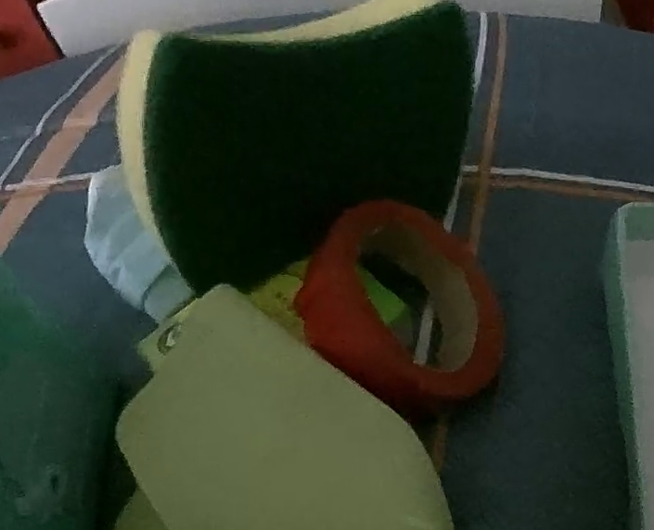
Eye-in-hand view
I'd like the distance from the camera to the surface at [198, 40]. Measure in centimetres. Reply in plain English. The distance between the lens and the surface at [198, 40] is 11.9 cm.
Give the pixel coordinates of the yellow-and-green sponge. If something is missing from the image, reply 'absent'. [301, 134]
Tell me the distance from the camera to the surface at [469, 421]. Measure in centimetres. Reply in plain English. The range from the camera to the surface at [469, 421] is 14.6 cm.
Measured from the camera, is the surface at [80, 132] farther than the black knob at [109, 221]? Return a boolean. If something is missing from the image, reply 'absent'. absent
